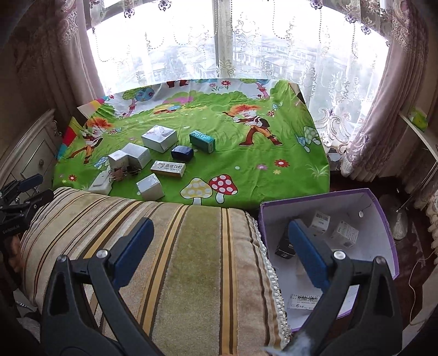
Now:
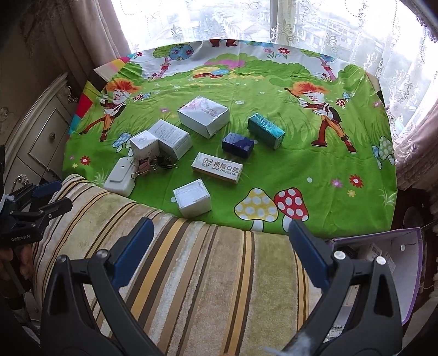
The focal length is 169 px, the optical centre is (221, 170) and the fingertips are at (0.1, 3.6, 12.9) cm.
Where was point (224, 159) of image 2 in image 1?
[173, 162]
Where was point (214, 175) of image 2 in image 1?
[166, 173]
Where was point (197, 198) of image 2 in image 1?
[150, 185]
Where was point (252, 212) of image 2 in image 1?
[192, 193]
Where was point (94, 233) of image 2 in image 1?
[73, 216]
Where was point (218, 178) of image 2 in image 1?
[169, 175]
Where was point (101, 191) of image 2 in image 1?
[86, 192]
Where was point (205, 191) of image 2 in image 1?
[156, 180]
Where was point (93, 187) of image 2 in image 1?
[79, 191]
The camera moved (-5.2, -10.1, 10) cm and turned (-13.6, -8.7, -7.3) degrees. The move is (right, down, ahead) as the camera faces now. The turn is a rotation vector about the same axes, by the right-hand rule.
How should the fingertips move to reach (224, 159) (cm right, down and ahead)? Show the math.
In image 1: (173, 162)
Lens distortion: small
Corrected for the turn = (173, 162) rotated by (13.6, 8.7, 7.3) degrees = (202, 117)
Shift in y = 117 - 159 = -42 px
Pixels from centre = 117 - 170 = -53 px
Depth = (focal length × move down - pixels from centre × move ahead) / shift = (169 × (-10.1) - (-53) × 10) / (-42) = (-1706.9 - (-530)) / (-42) = -1176.9 / (-42) = 28.0 cm
Right of the camera = (x - centre x) × depth / focal length = (224 - 221) × 28.0 / 169 = 0.5 cm
Down from the camera = (y - centre y) × depth / focal length = (159 - 170) × 28.0 / 169 = -1.8 cm
Offset = (right, down, depth) - fingertips = (0.5, -1.8, 28.0) - (0.1, 3.6, 12.9) = (0.4, -5.4, 15.1) cm
Between the fingers? no
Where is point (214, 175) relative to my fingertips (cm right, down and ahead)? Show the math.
In image 1: (166, 173)
Lens distortion: small
Corrected for the turn = (166, 173) rotated by (13.6, 8.7, 7.3) degrees = (195, 128)
Shift in y = 128 - 175 = -47 px
Pixels from centre = 128 - 170 = -42 px
Depth = (focal length × move down - pixels from centre × move ahead) / shift = (169 × (-10.1) - (-42) × 10) / (-47) = (-1706.9 - (-420)) / (-47) = -1286.9 / (-47) = 27.4 cm
Right of the camera = (x - centre x) × depth / focal length = (214 - 221) × 27.4 / 169 = -1.1 cm
Down from the camera = (y - centre y) × depth / focal length = (175 - 170) × 27.4 / 169 = 0.8 cm
Offset = (right, down, depth) - fingertips = (-1.1, 0.8, 27.4) - (0.1, 3.6, 12.9) = (-1.2, -2.8, 14.5) cm
Between the fingers? no
